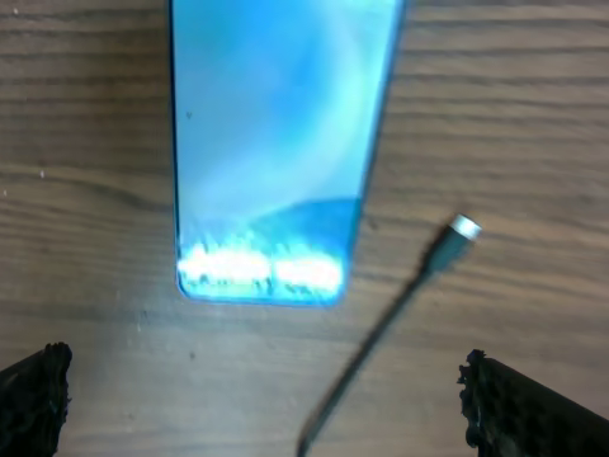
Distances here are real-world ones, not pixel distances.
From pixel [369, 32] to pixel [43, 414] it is five inches.
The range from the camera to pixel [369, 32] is five inches.
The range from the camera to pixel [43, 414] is three inches.
